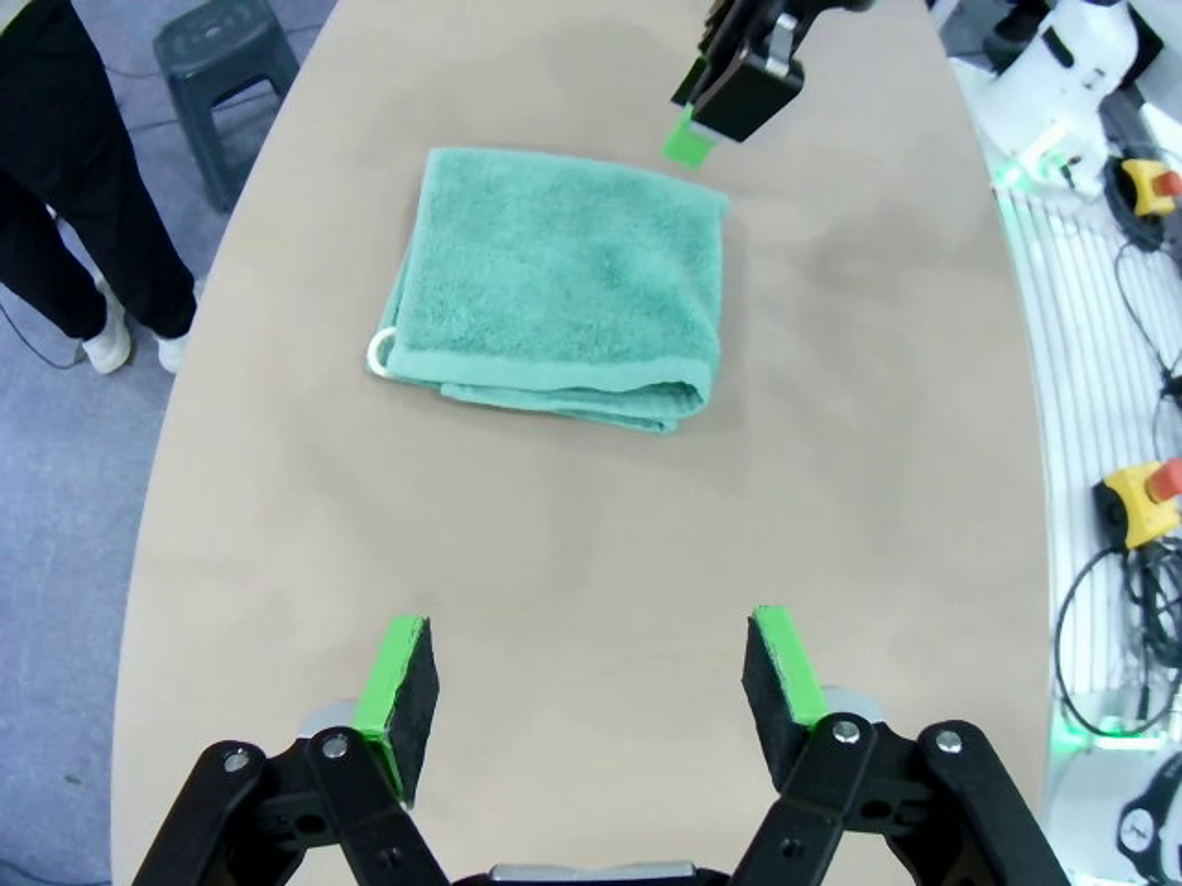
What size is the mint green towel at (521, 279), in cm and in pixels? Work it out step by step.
Actual size: about 19.5 cm
Endpoints: (403, 260), (718, 311)
Apparent size = sqrt((718 - 403)^2 + (311 - 260)^2) = 319 px
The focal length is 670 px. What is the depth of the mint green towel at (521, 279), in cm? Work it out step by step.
Depth = focal length * actual size / apparent size = 670 * 19.5 / 319 = 41.0 cm
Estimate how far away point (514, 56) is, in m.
0.47
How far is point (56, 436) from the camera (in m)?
1.21
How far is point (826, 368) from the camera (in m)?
0.41
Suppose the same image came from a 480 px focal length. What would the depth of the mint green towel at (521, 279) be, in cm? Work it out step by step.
Depth = focal length * actual size / apparent size = 480 * 19.5 / 319 = 29.3 cm
